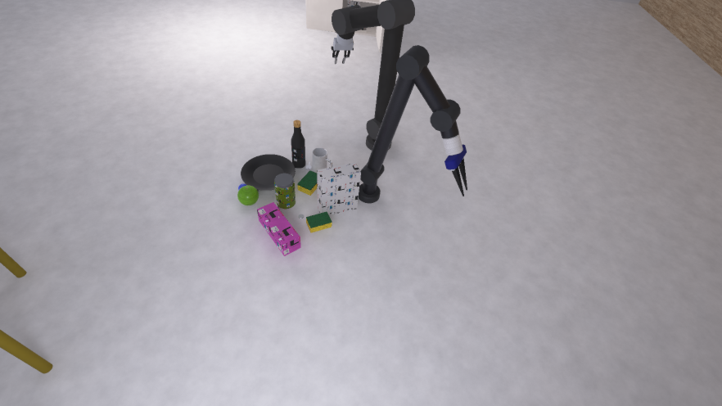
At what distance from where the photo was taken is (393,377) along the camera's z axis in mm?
1098

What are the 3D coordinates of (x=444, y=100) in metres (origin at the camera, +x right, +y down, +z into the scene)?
(0.262, -0.323, 1.162)

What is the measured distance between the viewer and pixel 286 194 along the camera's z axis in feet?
4.719

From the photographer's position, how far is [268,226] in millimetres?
1357

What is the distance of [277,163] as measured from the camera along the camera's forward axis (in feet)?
5.504

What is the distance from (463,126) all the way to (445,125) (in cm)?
89.6

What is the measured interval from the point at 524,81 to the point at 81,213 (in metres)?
2.517

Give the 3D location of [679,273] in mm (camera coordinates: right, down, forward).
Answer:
(1257, 279, 1458)

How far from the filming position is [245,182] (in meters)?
1.557

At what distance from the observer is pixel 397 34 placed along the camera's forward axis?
141.9cm

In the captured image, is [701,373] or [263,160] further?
[263,160]

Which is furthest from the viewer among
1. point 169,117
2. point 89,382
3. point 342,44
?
point 169,117

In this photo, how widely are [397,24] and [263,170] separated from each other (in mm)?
819

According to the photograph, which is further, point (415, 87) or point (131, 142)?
point (415, 87)

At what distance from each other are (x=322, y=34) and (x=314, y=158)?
1464 mm

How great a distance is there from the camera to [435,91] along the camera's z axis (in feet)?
3.739

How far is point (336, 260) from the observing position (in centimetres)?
136.0
